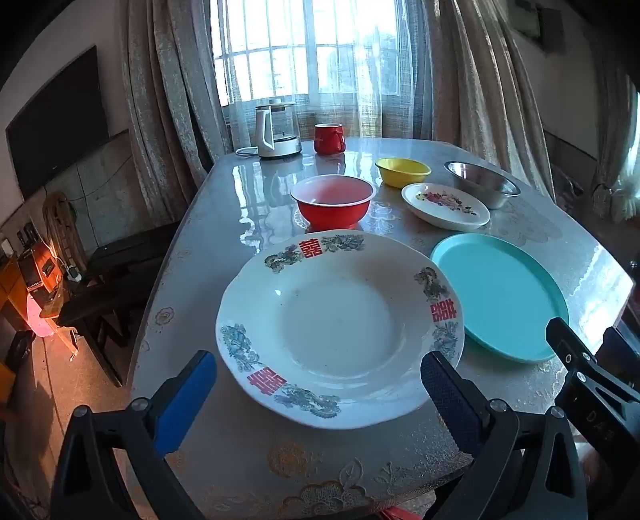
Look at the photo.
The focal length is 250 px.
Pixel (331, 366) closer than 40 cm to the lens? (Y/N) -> Y
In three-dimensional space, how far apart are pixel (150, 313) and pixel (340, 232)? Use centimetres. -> 23.7
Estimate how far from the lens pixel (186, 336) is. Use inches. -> 8.3
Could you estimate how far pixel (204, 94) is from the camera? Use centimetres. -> 73.7
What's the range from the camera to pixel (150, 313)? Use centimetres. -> 23.4
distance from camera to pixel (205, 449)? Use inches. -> 5.3
